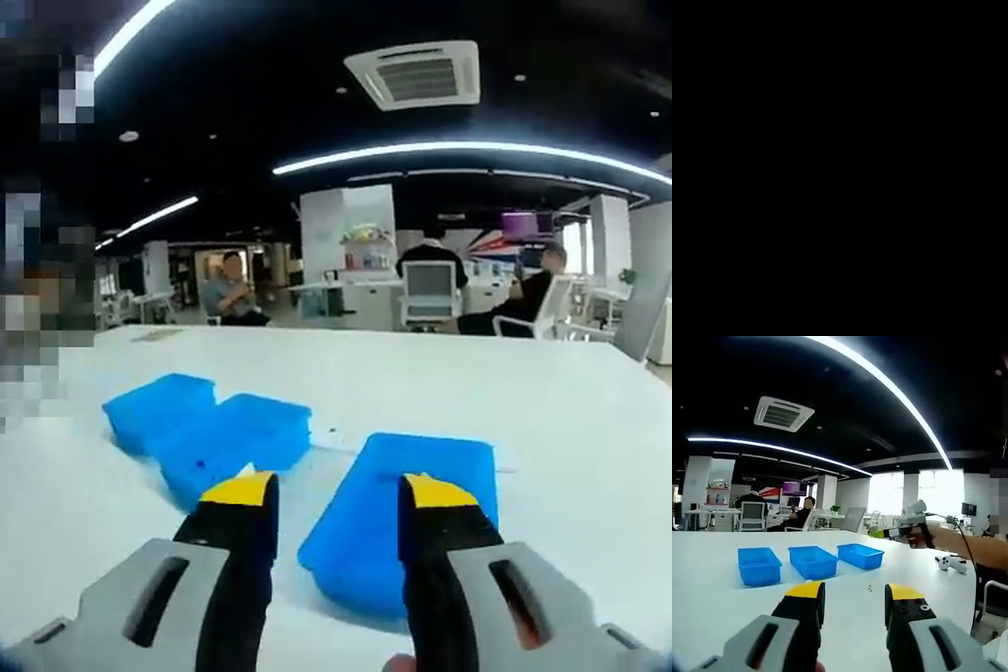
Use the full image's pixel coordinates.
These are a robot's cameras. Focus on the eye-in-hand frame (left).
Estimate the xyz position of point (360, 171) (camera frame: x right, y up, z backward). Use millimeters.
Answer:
(382, 2577, -4149)

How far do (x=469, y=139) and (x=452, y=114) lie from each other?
0.65 m

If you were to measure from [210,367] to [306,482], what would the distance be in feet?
1.64

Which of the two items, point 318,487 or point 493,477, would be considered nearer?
point 493,477

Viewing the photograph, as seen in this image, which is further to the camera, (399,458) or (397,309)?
(397,309)

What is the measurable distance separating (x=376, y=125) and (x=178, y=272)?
12.696 feet

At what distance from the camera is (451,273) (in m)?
2.25

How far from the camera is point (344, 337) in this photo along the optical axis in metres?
0.93

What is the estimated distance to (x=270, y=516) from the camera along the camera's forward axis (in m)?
0.08

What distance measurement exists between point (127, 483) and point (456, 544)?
376mm

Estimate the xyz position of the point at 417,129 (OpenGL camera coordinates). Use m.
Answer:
(0.888, 2.250, -2.583)

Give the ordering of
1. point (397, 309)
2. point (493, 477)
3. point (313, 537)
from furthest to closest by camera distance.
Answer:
point (397, 309), point (493, 477), point (313, 537)

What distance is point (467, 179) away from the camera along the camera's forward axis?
4.12 m

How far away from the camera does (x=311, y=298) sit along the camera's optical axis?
4092 mm

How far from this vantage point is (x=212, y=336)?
1.06 m

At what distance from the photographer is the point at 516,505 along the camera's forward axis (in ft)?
0.72

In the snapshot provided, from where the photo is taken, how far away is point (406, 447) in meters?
0.28

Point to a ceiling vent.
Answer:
[422, 73]
